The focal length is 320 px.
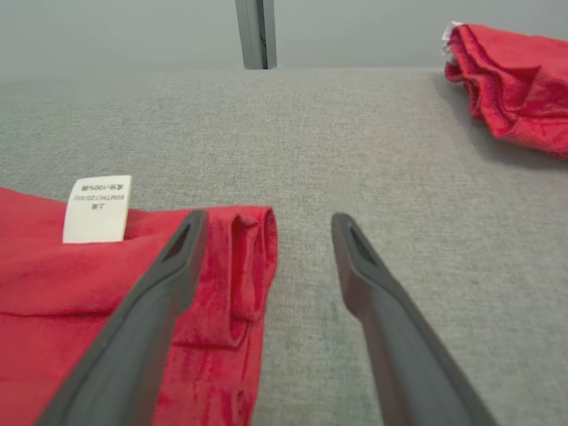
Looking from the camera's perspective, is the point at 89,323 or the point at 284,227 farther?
the point at 284,227

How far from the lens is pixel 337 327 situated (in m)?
0.121

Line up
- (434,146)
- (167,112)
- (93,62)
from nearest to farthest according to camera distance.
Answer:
(434,146) → (167,112) → (93,62)

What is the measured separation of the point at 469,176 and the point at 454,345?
100 mm

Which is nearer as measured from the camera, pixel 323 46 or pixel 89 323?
pixel 89 323

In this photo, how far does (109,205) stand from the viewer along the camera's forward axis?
13.4 cm

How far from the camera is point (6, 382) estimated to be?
0.352 ft

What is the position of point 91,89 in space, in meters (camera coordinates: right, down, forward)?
(-0.187, -0.120, 0.294)

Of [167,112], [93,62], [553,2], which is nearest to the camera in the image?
[167,112]

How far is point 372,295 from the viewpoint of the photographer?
0.261 ft

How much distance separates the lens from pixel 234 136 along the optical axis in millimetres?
212

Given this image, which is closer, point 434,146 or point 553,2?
point 434,146

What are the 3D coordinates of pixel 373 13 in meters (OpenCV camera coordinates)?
(0.149, -0.333, 0.515)

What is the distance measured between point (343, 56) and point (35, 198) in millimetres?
553

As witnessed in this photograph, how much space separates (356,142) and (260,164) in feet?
0.210

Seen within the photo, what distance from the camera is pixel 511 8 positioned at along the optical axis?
48.6 cm

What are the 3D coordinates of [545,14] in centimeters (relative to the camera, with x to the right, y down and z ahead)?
(41.9, -31.7, 48.6)

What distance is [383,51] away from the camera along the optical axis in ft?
1.822

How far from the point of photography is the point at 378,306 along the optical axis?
0.077 m

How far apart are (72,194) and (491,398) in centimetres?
18.0

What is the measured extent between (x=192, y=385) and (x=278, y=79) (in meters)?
0.266

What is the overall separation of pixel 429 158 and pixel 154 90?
241 mm

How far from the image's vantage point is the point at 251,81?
29.1 centimetres
